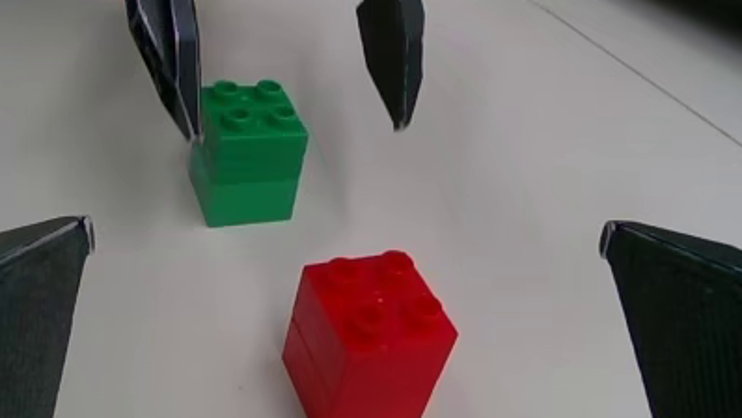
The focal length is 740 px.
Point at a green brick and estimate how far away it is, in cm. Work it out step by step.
Position in the image: (250, 148)
Edges: (205, 133), (305, 127)
Apparent size = √((305 − 205)² + (133 − 127)²) = 100 px
Actual size ≈ 3.2 cm
Distance from the camera = focal length × actual size / apparent size = 740 × 3.2 / 100 = 23.7 cm
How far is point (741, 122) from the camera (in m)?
0.398
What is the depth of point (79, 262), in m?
0.097
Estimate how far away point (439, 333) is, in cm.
17.8
